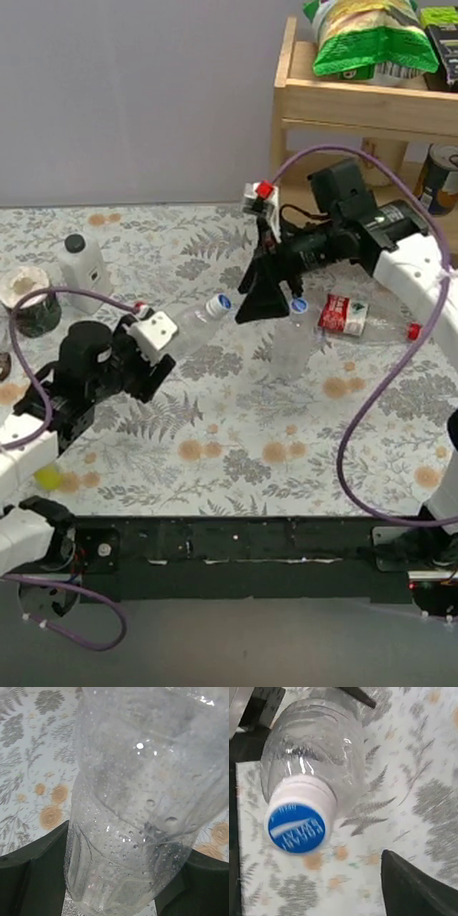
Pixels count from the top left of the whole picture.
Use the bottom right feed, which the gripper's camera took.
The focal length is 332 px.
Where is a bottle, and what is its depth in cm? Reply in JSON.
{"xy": [316, 753], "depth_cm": 16.5}
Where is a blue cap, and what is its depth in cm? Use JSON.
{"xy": [295, 825], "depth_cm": 13.7}
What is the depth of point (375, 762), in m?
0.420
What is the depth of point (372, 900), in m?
0.388
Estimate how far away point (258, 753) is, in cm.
24.7
